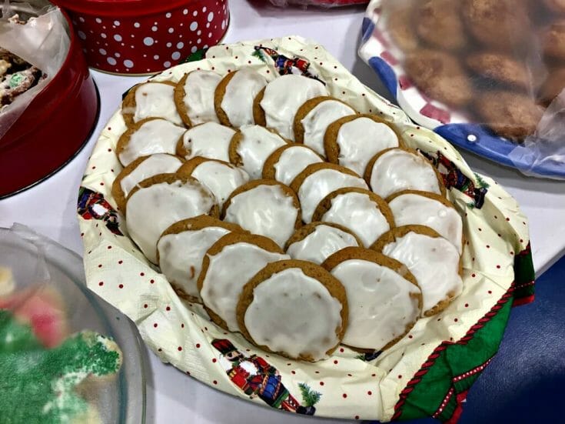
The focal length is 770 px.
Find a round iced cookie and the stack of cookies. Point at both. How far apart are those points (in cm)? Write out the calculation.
Round iced cookie: pixel (294, 310), depth ≈ 49.8 cm
Stack of cookies: pixel (287, 212), depth ≈ 54.2 cm
Difference in the image plane ≈ 6.4 cm
Depth difference = 54.2 − 49.8 = 4.4 cm
Distance = √(difference in the image plane² + depth difference²) = √(6.4² + 4.4²) = 7.8 cm
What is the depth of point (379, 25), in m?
0.682
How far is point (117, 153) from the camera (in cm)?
58.9
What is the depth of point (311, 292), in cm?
49.4
